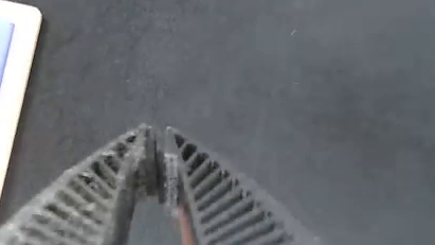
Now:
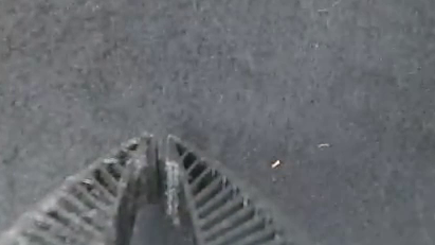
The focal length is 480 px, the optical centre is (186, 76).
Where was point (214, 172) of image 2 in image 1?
on the gripper
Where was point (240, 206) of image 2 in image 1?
on the gripper
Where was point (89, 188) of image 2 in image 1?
on the gripper
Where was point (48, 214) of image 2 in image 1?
on the gripper
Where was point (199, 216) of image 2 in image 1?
on the gripper
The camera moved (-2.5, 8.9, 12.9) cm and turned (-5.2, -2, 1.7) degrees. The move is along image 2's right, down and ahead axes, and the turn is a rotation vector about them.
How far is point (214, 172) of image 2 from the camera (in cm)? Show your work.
Match in image 1: it moves with the camera, so can't triangulate
Depth ≈ 11.4 cm
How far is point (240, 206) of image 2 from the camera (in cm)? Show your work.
Match in image 1: it moves with the camera, so can't triangulate
Depth ≈ 10.3 cm
